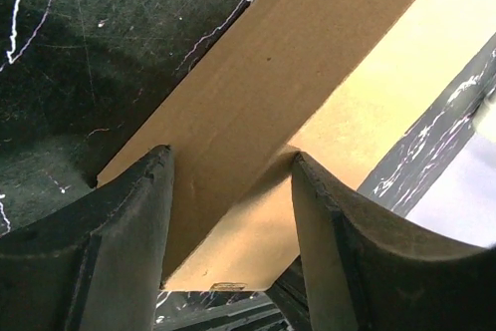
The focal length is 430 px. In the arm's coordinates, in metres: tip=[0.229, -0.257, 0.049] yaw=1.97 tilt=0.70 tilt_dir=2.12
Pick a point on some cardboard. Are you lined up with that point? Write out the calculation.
Cardboard: pixel (383, 5)
Spot straight below the gripper: (230, 159)
Gap right in the image ≈ 0.055 m
Gap up in the image ≈ 0.044 m
Image right, in the arm's axes = (cos(yaw), sin(yaw)) = (cos(1.97), sin(1.97)) = (-0.389, 0.921)
Image up, in the arm's axes = (-sin(yaw), cos(yaw)) = (-0.921, -0.389)
Move = gap right * image right + gap up * image up = 0.055 * (-0.389, 0.921) + 0.044 * (-0.921, -0.389) = (-0.062, 0.034) m
New position = tip + move = (0.229, -0.257) + (-0.062, 0.034) = (0.167, -0.223) m
Length of the move = sqrt((-0.062)^2 + 0.034^2) = 0.071 m
Lined up (within 0.02 m)? 0.071 >= 0.02, so no
